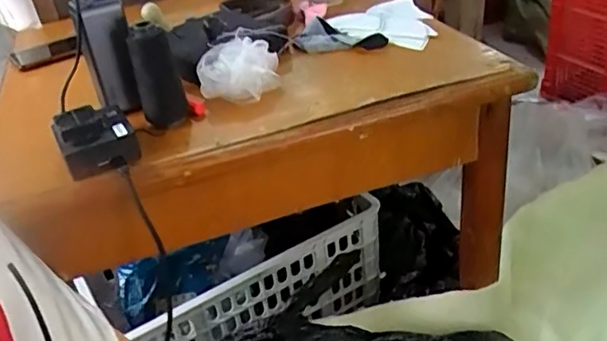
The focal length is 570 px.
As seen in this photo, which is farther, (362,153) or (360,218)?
(360,218)

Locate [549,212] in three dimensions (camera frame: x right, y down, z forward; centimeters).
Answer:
(52.1, 8.9, 120.6)

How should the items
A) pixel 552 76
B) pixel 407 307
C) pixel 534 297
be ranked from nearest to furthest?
pixel 407 307, pixel 534 297, pixel 552 76

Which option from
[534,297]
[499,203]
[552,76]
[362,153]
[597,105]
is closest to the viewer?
[362,153]

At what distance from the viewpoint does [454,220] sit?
1.231m

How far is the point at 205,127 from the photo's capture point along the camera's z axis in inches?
24.84

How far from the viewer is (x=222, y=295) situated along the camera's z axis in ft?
2.834

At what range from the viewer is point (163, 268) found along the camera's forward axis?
2.932ft

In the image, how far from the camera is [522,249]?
46.10 inches

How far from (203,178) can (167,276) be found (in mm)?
361

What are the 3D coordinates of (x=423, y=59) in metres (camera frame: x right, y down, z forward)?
(0.152, -0.141, 0.722)

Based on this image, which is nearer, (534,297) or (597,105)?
(534,297)

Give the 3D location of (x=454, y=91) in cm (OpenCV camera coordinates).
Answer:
(17.1, -9.0, 64.5)

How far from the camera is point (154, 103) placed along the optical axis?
61.9 cm

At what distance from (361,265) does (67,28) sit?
2.301ft

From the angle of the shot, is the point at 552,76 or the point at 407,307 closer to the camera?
the point at 407,307

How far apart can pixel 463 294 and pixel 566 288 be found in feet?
1.754

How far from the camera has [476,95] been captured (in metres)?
0.648

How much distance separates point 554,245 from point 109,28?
1.011m

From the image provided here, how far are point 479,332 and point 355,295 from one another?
27.5 centimetres

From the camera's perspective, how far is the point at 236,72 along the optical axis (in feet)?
2.130

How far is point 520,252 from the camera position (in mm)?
1173

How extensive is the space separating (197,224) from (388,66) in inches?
12.40
